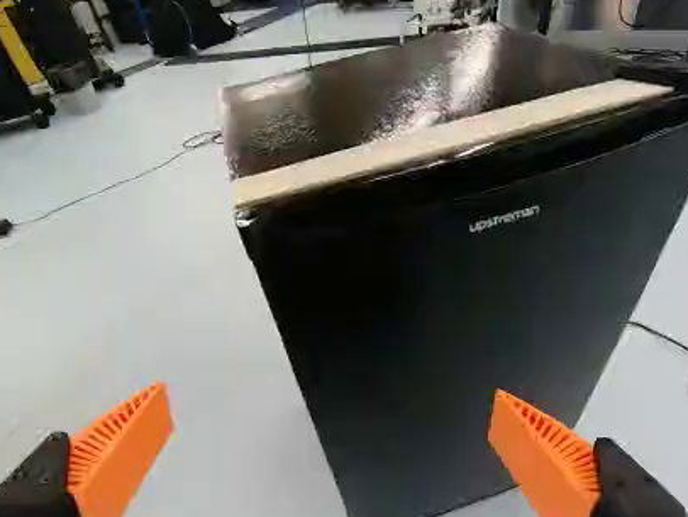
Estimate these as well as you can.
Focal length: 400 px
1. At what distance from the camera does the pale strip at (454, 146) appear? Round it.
~38 centimeters
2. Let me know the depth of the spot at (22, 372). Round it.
~130 centimeters
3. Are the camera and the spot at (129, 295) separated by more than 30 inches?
yes
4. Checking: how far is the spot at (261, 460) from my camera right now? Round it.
~95 centimeters
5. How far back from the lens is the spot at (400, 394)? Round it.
~51 centimeters
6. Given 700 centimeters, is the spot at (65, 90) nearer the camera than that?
yes
